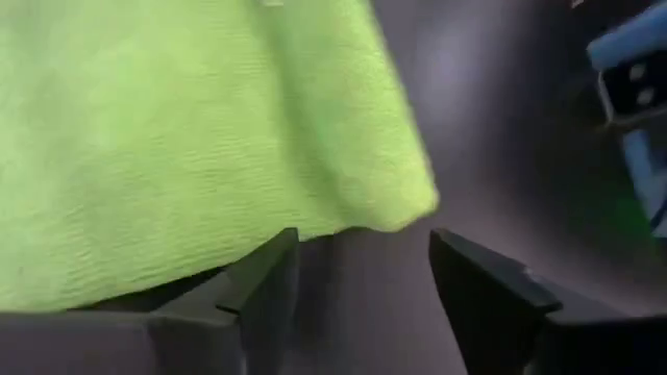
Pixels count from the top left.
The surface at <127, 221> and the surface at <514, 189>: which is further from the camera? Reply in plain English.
The surface at <514, 189> is the farther one.
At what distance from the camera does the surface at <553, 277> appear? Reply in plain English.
The depth is 20.0 centimetres.
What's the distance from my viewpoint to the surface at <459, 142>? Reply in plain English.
The depth is 18.9 centimetres.
